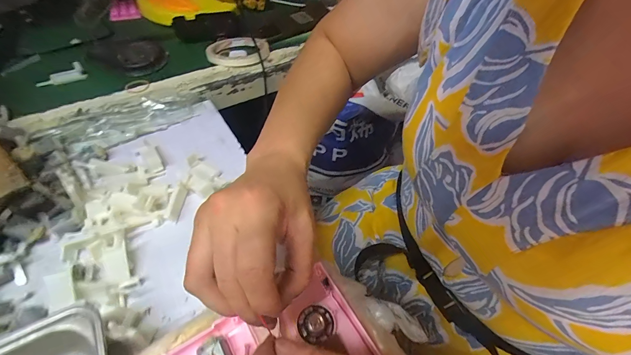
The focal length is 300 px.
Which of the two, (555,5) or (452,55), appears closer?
(555,5)

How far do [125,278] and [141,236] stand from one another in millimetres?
46

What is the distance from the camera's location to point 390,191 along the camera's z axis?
43.4cm

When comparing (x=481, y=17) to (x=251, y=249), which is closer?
(x=251, y=249)

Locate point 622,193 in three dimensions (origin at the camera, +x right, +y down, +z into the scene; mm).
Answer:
(150, 8, 147)

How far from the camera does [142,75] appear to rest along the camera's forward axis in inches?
18.37

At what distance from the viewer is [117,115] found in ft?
1.27

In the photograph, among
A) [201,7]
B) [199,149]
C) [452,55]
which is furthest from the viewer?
[201,7]

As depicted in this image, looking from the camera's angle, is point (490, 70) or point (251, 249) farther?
point (490, 70)

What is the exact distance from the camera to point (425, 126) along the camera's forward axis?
0.24m

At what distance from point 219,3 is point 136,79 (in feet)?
0.77

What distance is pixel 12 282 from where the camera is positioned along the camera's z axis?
270mm

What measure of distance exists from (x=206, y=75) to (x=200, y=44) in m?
0.11

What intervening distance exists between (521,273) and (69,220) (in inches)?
15.09

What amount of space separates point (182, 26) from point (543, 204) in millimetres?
587

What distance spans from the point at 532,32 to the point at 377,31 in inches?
6.21

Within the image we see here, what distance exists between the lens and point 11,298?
25.6 centimetres

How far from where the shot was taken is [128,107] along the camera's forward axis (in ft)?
1.29

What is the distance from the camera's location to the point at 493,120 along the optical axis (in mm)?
198

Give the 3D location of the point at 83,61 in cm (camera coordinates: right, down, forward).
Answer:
(-34.1, -17.1, 44.5)

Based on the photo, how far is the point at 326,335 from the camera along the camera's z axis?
23.3 cm

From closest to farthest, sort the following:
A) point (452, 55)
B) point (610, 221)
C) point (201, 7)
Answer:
point (610, 221), point (452, 55), point (201, 7)

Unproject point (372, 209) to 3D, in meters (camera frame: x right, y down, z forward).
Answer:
(0.079, 0.044, 0.420)
